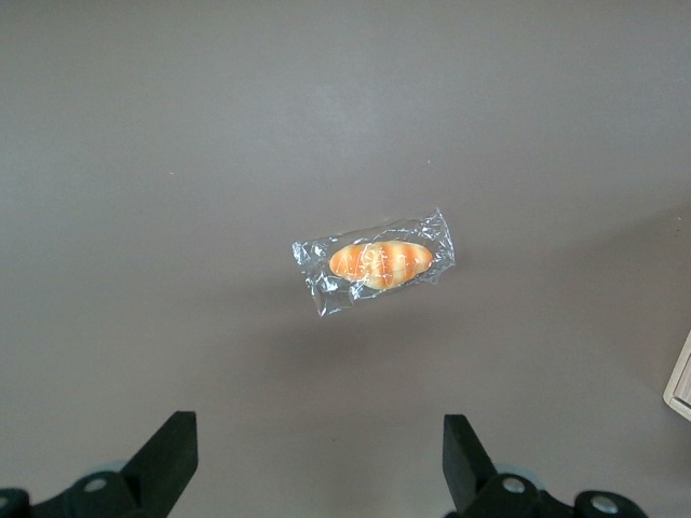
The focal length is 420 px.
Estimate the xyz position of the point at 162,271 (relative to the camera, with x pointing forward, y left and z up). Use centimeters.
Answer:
(56.0, 24.9, -0.9)

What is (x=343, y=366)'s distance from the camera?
58.7cm

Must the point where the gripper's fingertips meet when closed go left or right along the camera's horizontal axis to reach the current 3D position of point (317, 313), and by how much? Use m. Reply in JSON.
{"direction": "left", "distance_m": 0.029}

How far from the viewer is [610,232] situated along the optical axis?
562mm

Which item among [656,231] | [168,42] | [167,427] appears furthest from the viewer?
[656,231]

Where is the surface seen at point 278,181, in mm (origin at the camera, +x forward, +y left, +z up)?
(539, 91, 107)

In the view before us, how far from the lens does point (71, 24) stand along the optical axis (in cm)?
49.7

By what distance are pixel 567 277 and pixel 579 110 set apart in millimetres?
219

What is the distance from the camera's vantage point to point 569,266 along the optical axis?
1.870ft

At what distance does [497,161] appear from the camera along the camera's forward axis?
539 mm

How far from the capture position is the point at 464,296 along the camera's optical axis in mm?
574

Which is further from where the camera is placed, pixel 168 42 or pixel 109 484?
pixel 168 42

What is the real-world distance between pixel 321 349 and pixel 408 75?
1.231ft

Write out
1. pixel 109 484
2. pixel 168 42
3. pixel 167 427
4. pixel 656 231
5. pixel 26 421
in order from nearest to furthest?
1. pixel 109 484
2. pixel 167 427
3. pixel 168 42
4. pixel 656 231
5. pixel 26 421

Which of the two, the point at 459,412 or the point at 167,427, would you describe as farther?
the point at 459,412

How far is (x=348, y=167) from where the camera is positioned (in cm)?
53.7

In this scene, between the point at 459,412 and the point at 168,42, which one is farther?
the point at 459,412

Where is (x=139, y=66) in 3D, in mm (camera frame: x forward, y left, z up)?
(508, 255, 242)

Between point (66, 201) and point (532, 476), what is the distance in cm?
76.5

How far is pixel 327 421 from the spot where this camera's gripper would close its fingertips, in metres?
0.47

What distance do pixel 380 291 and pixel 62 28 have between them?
0.50 m

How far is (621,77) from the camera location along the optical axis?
1.709 ft

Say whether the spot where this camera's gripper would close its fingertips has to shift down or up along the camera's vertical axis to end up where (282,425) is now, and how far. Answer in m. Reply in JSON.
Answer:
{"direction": "down", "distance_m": 0.180}

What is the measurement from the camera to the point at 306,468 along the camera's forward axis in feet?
2.03

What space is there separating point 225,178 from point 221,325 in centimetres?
19.8

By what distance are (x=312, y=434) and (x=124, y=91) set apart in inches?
20.48

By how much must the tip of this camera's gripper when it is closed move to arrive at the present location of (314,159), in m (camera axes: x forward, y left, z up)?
(0.371, 0.031, 0.187)
